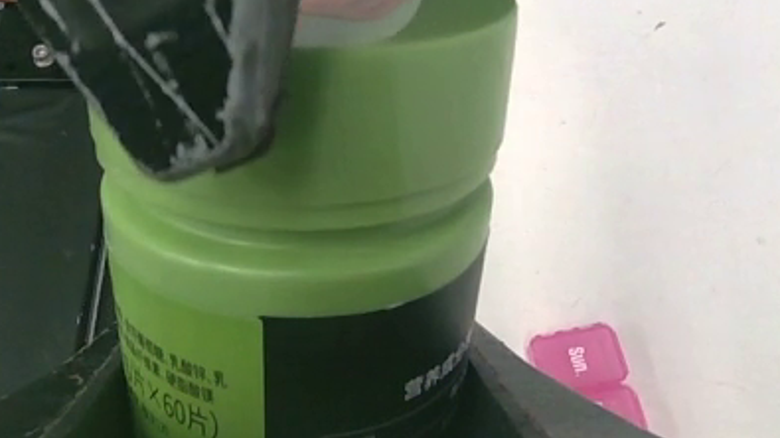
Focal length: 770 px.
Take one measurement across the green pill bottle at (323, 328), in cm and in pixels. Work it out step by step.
Real size ≈ 4.6 cm
Endpoints: (115, 299), (467, 349)
Size in pixels = √((467 − 115)² + (349 − 299)²) = 356 px
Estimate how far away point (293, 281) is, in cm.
8.1
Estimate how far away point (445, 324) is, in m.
0.09
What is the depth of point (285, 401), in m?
0.09
